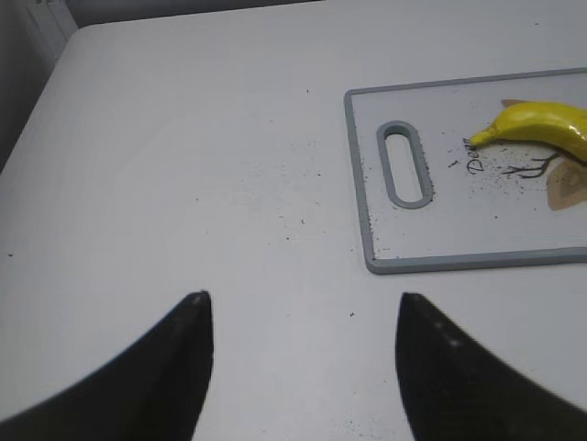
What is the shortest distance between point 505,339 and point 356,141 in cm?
22.5

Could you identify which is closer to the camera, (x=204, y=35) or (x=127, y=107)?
(x=127, y=107)

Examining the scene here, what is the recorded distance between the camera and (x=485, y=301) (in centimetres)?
34.3

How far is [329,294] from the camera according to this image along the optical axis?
1.173 ft

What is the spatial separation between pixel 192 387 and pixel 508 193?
36.4 centimetres

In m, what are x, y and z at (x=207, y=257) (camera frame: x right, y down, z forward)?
(-0.076, 0.044, 0.389)

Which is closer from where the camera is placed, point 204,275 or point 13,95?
point 204,275

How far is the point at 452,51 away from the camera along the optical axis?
53.1cm

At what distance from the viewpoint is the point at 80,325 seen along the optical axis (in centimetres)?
36.1

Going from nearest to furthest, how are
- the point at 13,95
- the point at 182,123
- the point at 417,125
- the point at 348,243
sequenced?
1. the point at 348,243
2. the point at 417,125
3. the point at 182,123
4. the point at 13,95

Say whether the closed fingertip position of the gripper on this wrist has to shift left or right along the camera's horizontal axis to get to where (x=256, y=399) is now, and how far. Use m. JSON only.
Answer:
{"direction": "left", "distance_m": 0.030}

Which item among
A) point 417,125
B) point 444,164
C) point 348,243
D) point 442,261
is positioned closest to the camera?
point 442,261

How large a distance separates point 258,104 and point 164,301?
24.6 centimetres

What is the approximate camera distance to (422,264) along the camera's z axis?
35.8cm

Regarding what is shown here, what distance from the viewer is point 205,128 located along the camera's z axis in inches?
19.32

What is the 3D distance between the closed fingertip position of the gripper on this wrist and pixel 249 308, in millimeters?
244

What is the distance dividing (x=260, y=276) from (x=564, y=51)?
429 mm

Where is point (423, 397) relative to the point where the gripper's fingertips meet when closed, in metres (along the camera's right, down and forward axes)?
(0.026, 0.010, -0.020)

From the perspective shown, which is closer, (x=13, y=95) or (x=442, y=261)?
(x=442, y=261)

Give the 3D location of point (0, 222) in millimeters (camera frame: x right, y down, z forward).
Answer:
(-283, 15, 434)

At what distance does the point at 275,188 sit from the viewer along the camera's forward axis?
42.9 cm

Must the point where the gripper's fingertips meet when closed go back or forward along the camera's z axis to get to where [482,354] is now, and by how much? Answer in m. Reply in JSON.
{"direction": "back", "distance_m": 0.032}

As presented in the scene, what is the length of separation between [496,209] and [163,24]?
498 mm

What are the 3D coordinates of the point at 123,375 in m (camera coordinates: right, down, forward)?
(-0.030, 0.029, 0.078)

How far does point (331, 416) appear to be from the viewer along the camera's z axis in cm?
30.3

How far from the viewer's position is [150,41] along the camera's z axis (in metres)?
0.604
